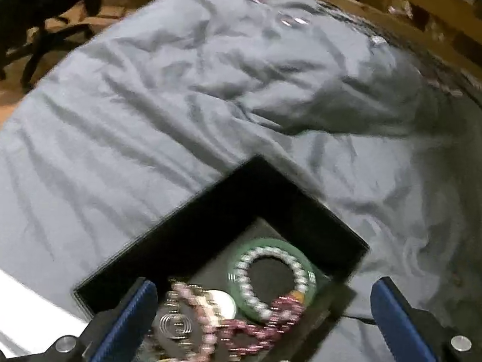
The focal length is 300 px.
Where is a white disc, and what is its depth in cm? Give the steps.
Pixel: (223, 299)
Endpoints: (217, 290), (233, 318)
Size in the image = √((233 − 217)² + (318 − 290)²) = 32 px
Physical size ≈ 2.5 cm
Distance = focal length × physical size ÷ size in the image = 300 × 2.5 ÷ 32 = 23.4 cm
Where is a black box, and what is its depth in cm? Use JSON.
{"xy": [191, 246], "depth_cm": 23.6}
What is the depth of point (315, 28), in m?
0.33
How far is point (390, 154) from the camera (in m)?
0.34
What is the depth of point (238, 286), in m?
0.24
